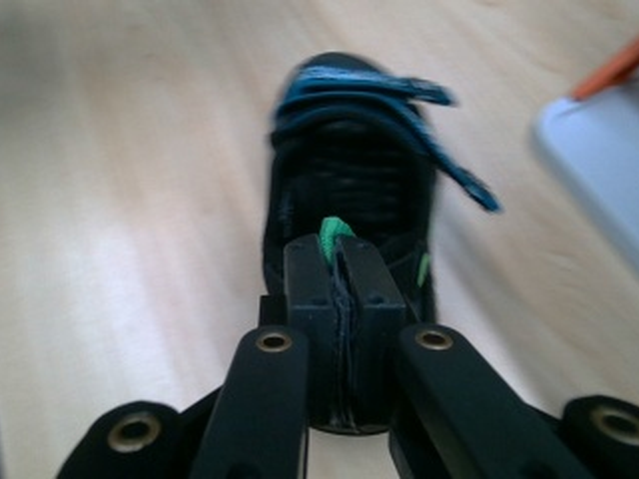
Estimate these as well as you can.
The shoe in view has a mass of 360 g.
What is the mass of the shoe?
360 g

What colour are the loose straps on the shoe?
Blue

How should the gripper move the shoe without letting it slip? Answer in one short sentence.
Keep a firm grip on the back of the shoe and lift it slowly.

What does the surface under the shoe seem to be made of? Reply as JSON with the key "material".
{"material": "wood or wood-look laminate"}

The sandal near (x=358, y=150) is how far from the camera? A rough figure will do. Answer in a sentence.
By my estimate, the sandal near (x=358, y=150) is 0.16 meters from the camera.

